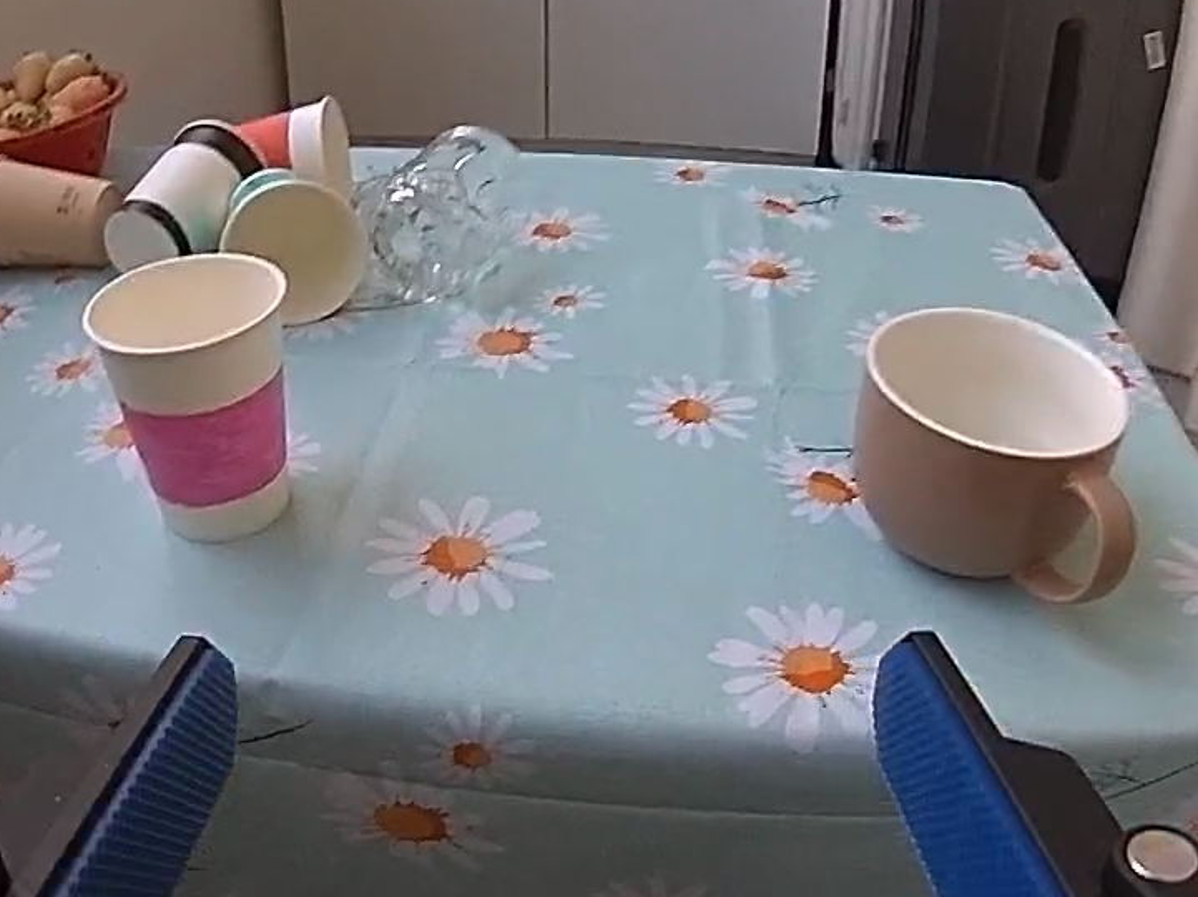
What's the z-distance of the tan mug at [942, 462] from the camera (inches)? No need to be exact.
12 in

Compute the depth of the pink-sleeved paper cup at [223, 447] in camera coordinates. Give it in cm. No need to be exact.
35 cm

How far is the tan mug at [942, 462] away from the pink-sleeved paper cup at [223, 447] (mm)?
244 mm

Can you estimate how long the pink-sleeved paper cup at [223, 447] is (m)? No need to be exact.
0.11 m

